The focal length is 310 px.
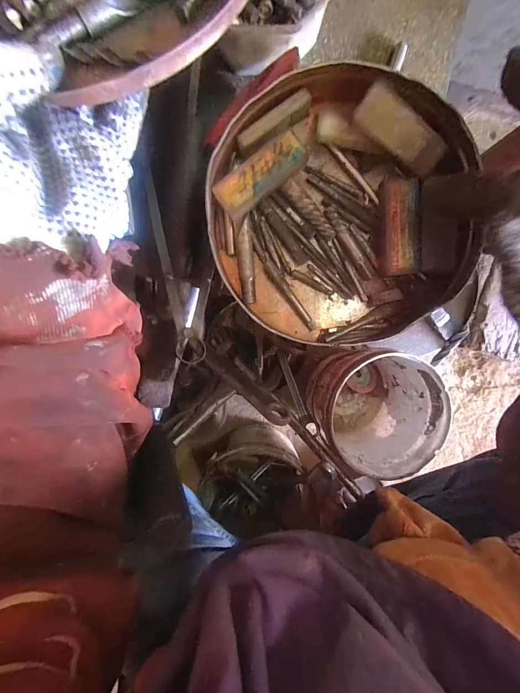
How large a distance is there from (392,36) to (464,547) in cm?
47.3

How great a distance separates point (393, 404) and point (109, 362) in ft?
1.87

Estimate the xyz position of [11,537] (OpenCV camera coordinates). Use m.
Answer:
(-0.146, 0.112, 0.184)

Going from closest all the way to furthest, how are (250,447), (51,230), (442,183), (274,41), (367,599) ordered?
1. (51,230)
2. (367,599)
3. (442,183)
4. (274,41)
5. (250,447)

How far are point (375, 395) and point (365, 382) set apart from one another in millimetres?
55

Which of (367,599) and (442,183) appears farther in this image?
(442,183)

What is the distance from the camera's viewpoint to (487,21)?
1.208ft

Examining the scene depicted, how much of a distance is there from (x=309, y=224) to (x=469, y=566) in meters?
0.29

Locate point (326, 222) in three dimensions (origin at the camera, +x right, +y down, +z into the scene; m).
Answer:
(0.055, -0.104, 0.263)

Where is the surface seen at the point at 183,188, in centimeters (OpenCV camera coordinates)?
(-7.0, -14.5, 28.7)

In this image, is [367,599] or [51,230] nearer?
[51,230]

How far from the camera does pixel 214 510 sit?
578 millimetres

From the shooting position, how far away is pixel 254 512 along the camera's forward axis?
1.912ft

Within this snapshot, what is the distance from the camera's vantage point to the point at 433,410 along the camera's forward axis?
20.53 inches

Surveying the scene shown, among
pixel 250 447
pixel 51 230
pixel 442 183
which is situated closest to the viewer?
pixel 51 230

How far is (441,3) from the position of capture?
0.30 meters

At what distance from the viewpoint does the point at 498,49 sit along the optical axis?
399 mm

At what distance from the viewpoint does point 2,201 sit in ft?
0.47

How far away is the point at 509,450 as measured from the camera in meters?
0.29

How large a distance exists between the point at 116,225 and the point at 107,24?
9.4cm

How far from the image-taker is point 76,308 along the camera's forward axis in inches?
6.89

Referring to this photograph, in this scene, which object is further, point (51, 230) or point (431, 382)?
point (431, 382)

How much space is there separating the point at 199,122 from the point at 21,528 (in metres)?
0.33
